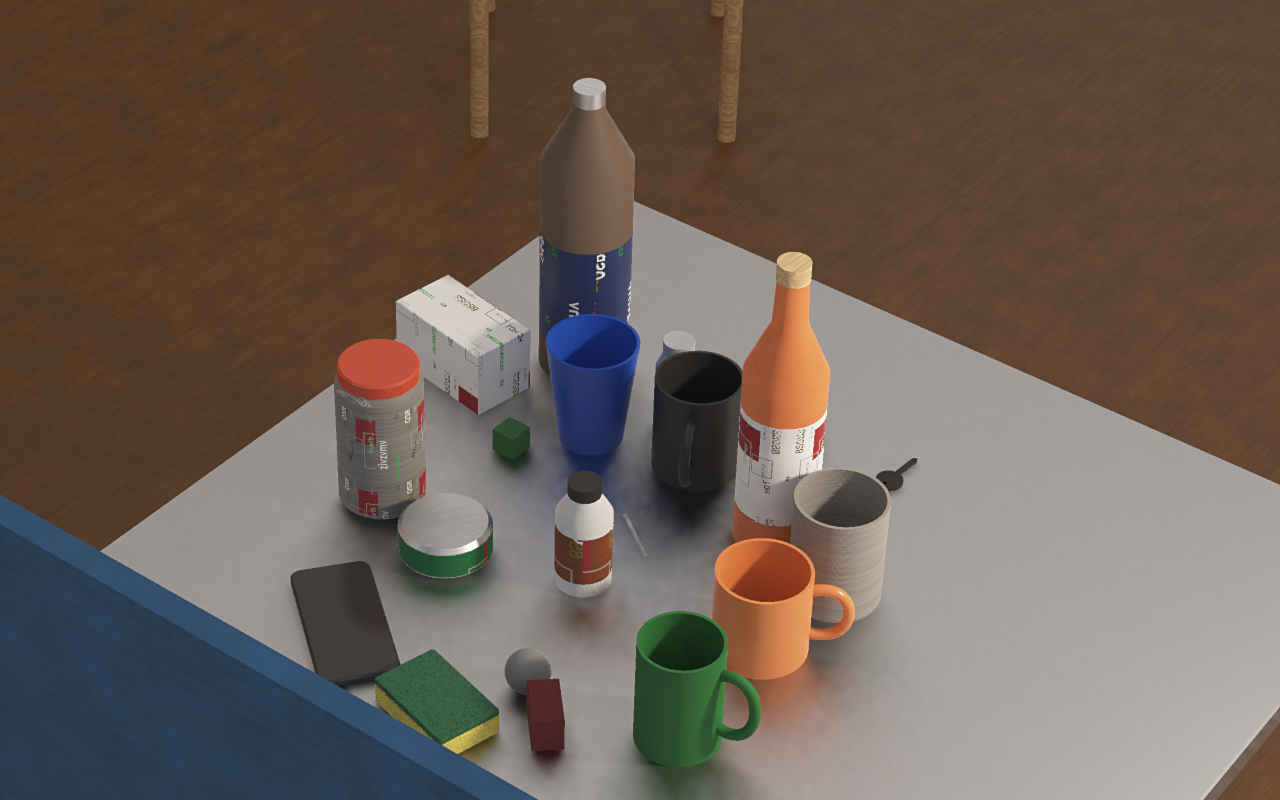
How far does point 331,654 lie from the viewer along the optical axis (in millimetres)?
2487

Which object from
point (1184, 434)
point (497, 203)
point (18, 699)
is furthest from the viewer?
point (497, 203)

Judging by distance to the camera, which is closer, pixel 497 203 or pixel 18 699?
pixel 18 699

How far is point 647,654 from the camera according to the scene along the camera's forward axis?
240.6 cm

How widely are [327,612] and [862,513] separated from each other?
1.568 feet

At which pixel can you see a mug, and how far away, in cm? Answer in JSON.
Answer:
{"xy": [770, 607], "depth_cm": 244.0}

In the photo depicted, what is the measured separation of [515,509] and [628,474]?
0.117m

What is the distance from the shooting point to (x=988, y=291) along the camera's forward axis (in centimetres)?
418.0

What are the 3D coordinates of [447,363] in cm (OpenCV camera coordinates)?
(-18.3, -3.5, 276.9)

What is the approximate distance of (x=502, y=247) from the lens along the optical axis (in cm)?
423.1

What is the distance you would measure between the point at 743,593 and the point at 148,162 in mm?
2089

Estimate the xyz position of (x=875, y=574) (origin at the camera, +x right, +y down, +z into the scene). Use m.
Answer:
(0.205, 0.152, 2.535)

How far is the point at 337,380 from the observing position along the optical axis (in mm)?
2580

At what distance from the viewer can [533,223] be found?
428.2cm

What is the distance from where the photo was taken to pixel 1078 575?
261.0cm

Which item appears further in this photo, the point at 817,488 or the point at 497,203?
the point at 497,203

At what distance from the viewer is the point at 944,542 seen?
2640mm

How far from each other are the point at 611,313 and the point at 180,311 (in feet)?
4.781
